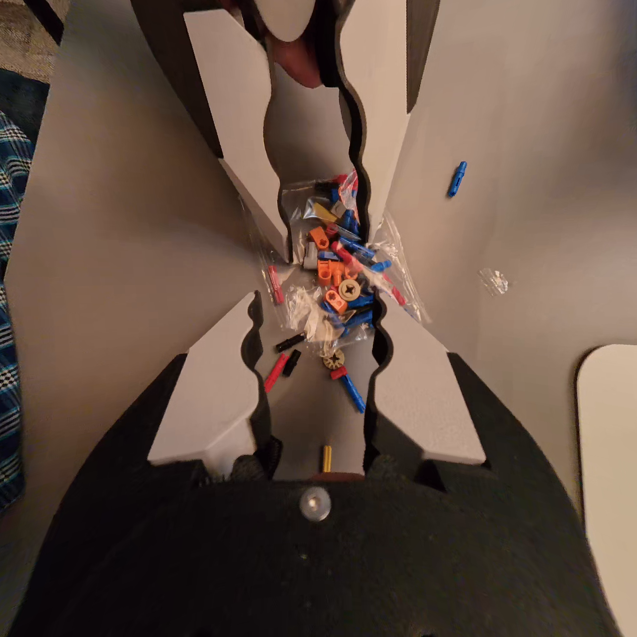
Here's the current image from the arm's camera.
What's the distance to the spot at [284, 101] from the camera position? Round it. 18 centimeters
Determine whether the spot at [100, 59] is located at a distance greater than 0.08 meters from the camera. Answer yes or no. yes
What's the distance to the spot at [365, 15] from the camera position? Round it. 9 centimeters
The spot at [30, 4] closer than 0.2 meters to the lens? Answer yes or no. no
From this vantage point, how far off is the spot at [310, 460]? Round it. 15 centimeters
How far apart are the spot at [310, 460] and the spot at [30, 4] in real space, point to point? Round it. 74 centimeters
